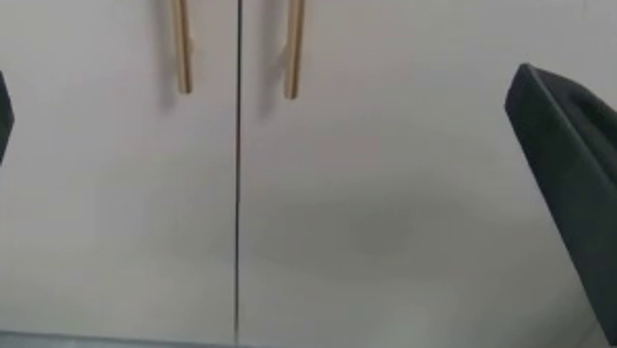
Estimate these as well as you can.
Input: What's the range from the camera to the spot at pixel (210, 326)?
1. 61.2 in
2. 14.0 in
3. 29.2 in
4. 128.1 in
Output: 3. 29.2 in
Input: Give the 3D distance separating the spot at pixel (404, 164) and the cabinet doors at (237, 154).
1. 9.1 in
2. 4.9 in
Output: 2. 4.9 in
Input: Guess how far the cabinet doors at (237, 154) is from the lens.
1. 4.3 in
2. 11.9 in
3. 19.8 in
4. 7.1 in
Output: 3. 19.8 in
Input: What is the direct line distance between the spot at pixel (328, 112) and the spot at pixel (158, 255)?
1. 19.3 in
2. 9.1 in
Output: 2. 9.1 in
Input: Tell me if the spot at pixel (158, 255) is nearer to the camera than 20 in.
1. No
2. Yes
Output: 1. No
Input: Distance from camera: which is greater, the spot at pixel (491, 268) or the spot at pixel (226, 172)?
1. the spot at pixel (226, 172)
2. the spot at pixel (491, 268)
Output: 2. the spot at pixel (491, 268)
